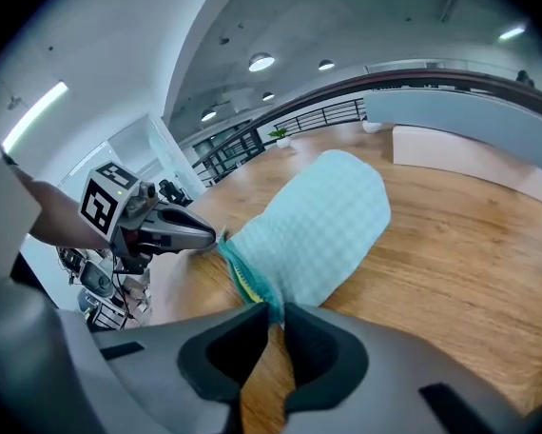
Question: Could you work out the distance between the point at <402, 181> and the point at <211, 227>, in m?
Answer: 0.292 meters

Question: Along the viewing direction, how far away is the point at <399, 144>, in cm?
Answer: 17.2 centimeters

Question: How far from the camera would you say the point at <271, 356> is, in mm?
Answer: 78 millimeters

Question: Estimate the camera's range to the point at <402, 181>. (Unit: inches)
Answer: 6.2 inches

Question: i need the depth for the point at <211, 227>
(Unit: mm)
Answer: 215 millimeters

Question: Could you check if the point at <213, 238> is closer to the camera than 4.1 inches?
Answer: Nope

